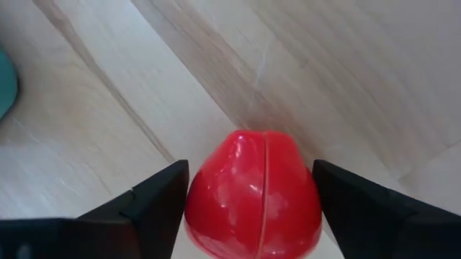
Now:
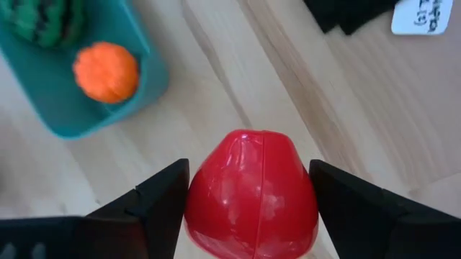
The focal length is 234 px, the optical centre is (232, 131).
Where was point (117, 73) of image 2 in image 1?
out of view
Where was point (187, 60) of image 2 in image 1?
[38, 44]
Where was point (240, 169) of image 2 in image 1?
moved
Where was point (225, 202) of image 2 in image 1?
moved
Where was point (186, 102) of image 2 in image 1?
[52, 106]
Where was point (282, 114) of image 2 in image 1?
[181, 95]
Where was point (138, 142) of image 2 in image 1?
[8, 175]
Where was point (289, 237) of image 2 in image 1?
on the gripper
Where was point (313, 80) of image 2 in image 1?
[212, 30]
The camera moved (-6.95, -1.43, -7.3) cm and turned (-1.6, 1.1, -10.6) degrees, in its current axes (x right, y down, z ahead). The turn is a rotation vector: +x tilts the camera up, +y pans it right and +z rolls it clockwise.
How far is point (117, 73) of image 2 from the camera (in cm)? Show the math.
Match in image 1: out of view, so can't triangulate
Depth by eye ≈ 18.7 cm
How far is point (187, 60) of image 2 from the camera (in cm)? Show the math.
Match in image 1: (38, 44)
Lens distortion: small
Corrected for the turn = (38, 44) rotated by (1.6, -1.1, 10.6) degrees = (48, -1)
Disparity in x = 48 − 187 = -139 px
Pixels from centre = 48 − 232 = -184 px
Depth = (focal length × move right − pixels from centre × move ahead) ÷ disparity = (234 × (-6.95) − (-184) × (-7.3)) ÷ (-139) = (-1626.3 − 1343.2) ÷ (-139) = -2969.5 ÷ (-139) = 21.4 cm
